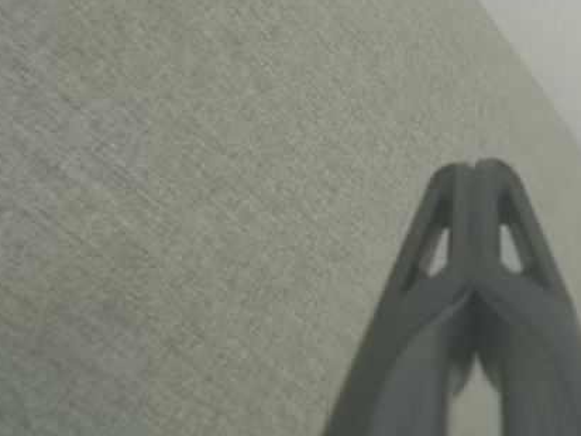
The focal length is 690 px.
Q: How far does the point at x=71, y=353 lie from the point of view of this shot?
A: 18.0 centimetres.
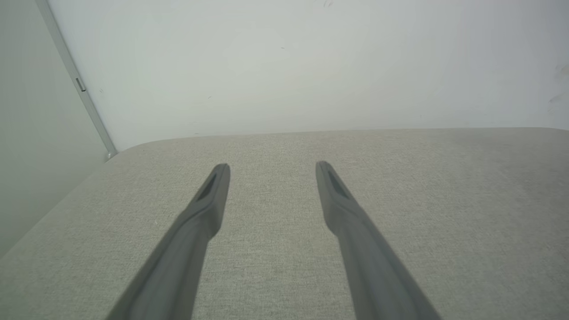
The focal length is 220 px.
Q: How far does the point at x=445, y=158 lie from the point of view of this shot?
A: 36.1 centimetres.
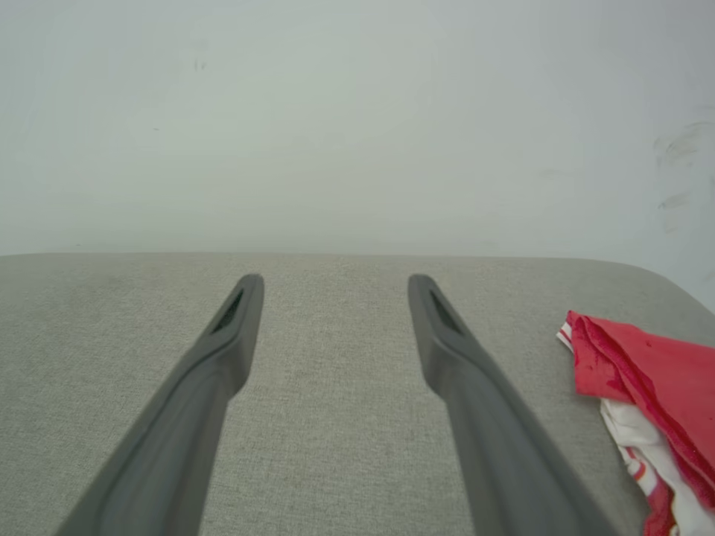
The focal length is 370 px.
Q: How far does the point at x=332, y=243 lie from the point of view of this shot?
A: 68.0 centimetres.
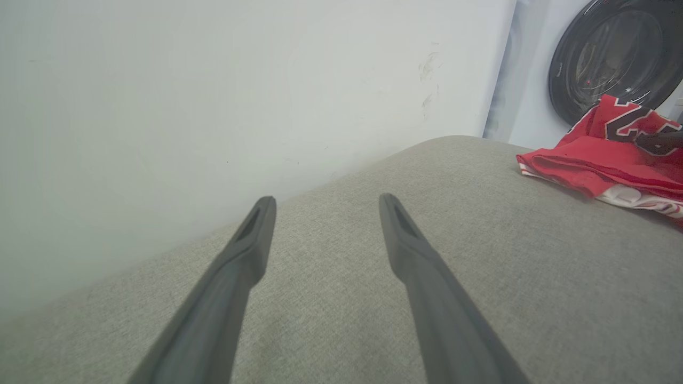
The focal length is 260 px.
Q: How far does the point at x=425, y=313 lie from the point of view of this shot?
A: 6.6 centimetres.
